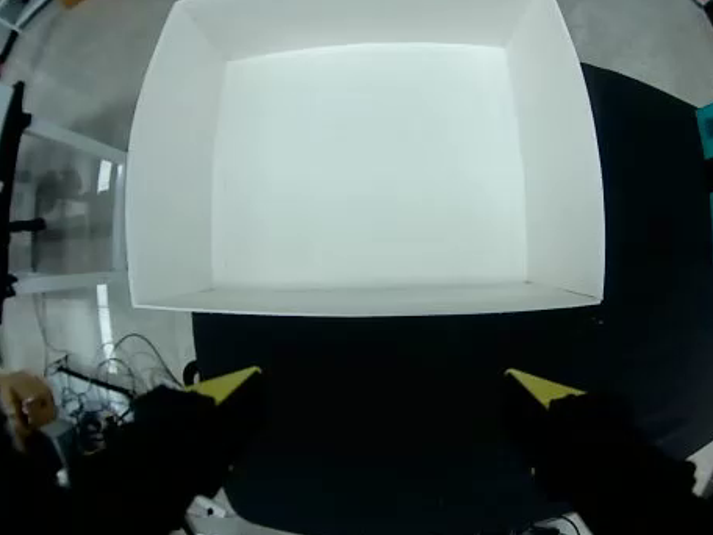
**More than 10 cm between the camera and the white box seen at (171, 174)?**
yes

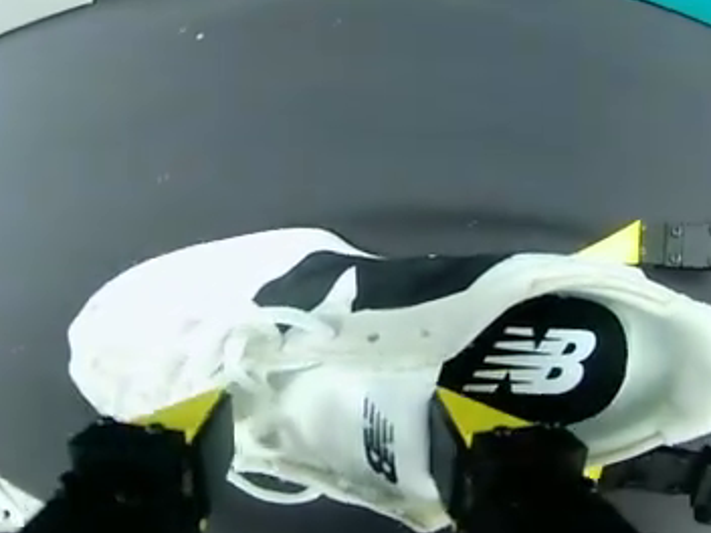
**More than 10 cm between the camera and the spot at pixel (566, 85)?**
yes

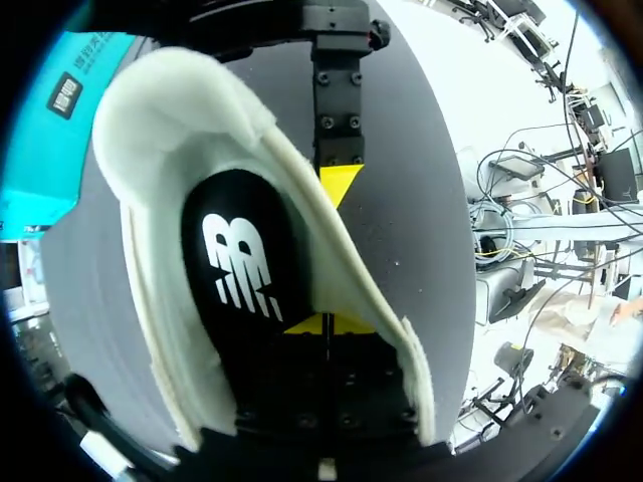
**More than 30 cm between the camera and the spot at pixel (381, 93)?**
no

